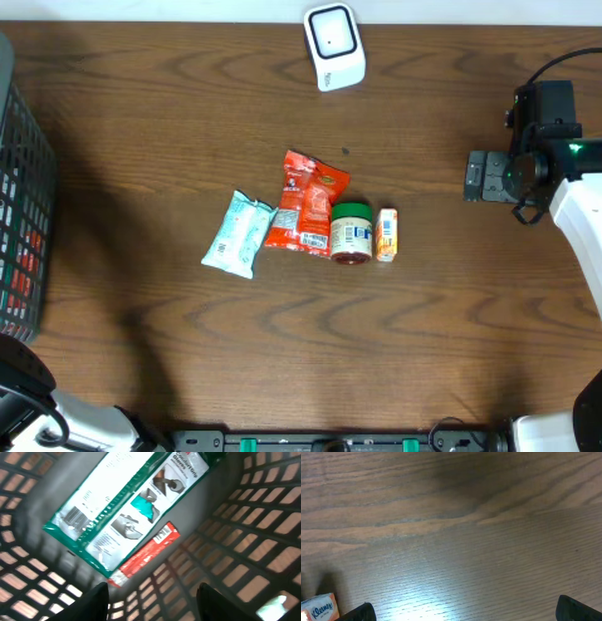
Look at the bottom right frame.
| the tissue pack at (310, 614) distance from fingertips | 17 centimeters |
